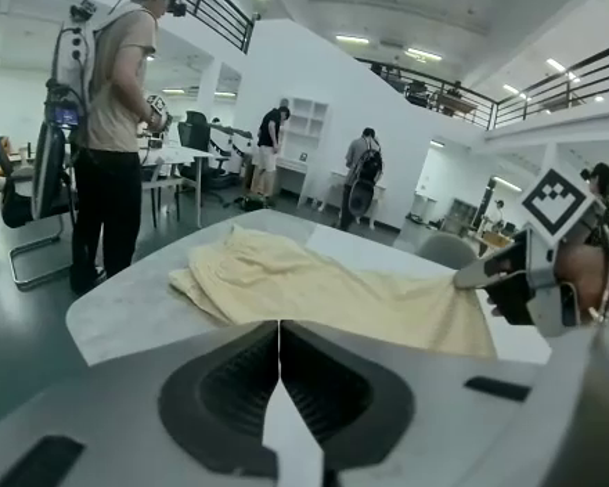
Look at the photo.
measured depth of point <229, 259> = 34 centimetres.
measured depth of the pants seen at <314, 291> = 36 centimetres.
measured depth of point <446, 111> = 419 centimetres.
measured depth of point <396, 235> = 370 centimetres.
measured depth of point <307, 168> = 348 centimetres.
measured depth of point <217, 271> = 31 centimetres.
